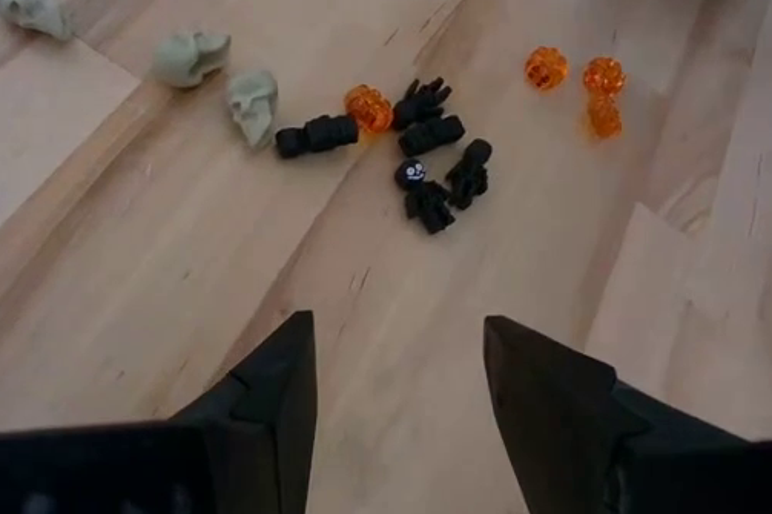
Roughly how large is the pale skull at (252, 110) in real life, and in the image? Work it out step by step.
Physical span ≈ 3.1 cm
Opposite edges: (252, 72), (252, 146)
Span in the image = 146 - 72 = 74 px
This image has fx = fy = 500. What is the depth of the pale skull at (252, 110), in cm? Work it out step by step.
Distance from the camera = focal length · physical span / span in the image = 500 · 3.1 / 74 = 20.9 cm
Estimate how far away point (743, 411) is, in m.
0.253
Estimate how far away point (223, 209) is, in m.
0.204
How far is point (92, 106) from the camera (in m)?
0.200
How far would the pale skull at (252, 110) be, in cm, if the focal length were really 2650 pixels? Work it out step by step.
Distance from the camera = focal length · physical span / span in the image = 2650 · 3.1 / 74 = 111.0 cm
